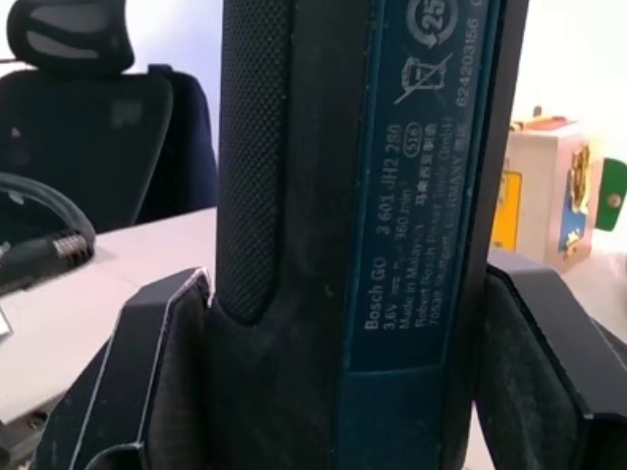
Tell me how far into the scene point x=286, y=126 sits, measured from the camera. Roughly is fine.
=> 7 cm
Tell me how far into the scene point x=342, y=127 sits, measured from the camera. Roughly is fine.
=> 7 cm
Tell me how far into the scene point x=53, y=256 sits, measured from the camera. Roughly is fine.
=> 14 cm
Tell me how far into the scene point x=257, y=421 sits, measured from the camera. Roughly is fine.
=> 8 cm
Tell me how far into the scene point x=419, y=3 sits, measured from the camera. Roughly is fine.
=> 6 cm
